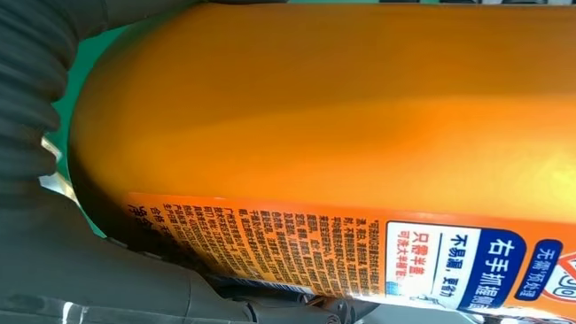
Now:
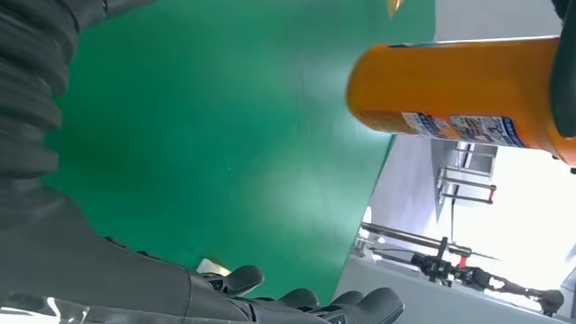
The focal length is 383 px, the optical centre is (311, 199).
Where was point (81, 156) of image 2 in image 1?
out of view
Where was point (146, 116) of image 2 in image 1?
out of view
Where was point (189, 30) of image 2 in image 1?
out of view
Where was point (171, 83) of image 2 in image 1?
out of view
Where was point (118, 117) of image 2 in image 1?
out of view
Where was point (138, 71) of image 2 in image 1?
out of view
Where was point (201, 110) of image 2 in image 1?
out of view
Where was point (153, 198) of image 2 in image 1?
out of view
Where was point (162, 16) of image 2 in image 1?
out of view
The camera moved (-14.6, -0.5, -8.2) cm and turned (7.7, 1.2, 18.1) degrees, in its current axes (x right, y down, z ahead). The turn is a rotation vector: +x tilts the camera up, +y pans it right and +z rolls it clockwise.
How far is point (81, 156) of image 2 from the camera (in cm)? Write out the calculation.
Same point in image 1: out of view, so can't triangulate
Depth ≈ 27.3 cm
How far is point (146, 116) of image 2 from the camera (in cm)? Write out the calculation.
Same point in image 1: out of view, so can't triangulate
Depth ≈ 31.3 cm
